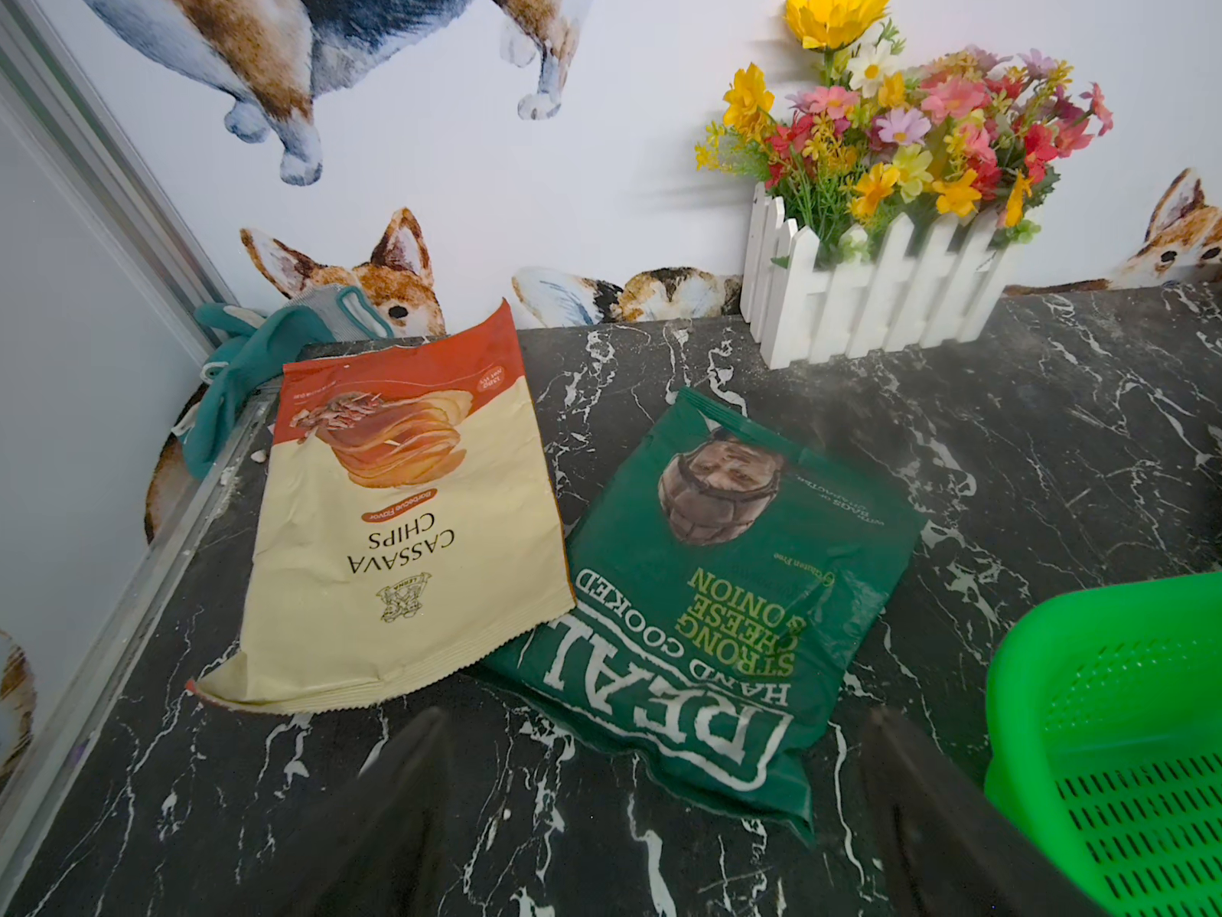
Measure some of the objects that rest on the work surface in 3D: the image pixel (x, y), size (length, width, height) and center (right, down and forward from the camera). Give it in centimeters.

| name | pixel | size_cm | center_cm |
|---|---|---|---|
| green chip bag | [729, 575] | [22.7, 17.6, 7.2] | [6.9, 5.2, 29.0] |
| beige snack bag | [410, 529] | [27.8, 18.1, 3.7] | [-13.9, 1.0, 37.2] |

